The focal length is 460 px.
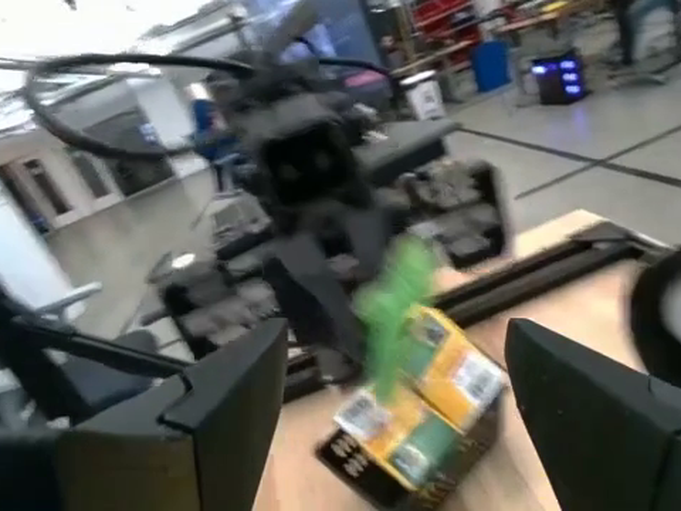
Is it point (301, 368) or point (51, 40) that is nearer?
point (301, 368)

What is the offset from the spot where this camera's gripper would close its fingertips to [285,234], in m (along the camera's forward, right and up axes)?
(0.129, -0.041, 0.030)

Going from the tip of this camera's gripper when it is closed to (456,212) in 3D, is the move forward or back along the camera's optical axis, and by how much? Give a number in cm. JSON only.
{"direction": "forward", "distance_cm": 13.9}

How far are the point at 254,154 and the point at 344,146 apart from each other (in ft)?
0.150

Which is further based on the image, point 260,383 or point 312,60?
point 312,60

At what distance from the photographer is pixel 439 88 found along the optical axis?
5.554 meters

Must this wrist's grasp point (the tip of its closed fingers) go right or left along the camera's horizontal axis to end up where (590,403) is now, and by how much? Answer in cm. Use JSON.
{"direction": "right", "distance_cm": 2.7}

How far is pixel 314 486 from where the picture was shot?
45.8 cm

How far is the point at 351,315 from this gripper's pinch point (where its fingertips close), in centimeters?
7.3

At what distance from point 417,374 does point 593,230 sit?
36.5 centimetres

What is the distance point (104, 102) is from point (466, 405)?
5745 mm

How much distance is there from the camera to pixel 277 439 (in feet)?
1.777

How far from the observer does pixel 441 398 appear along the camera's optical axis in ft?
1.388

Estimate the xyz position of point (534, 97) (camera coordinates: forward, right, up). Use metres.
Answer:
(5.068, 2.166, 1.765)

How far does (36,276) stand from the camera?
3780 millimetres

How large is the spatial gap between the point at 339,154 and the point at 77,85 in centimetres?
587.7

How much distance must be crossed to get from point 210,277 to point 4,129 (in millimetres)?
5425

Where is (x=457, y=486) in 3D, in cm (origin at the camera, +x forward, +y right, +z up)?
(39.1, 10.1, -19.8)

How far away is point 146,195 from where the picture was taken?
5745mm

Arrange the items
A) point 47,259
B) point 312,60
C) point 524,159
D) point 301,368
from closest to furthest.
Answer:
1. point 312,60
2. point 301,368
3. point 524,159
4. point 47,259

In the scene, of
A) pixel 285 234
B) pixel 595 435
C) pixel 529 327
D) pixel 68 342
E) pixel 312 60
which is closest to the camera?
pixel 595 435

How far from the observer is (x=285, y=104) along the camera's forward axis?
0.253 meters

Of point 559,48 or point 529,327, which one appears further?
point 559,48

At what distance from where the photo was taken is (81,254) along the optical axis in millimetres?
5032

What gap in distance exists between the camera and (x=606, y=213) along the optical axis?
246.7 centimetres

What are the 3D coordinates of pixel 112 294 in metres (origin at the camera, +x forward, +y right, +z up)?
(3.787, -1.847, -0.318)
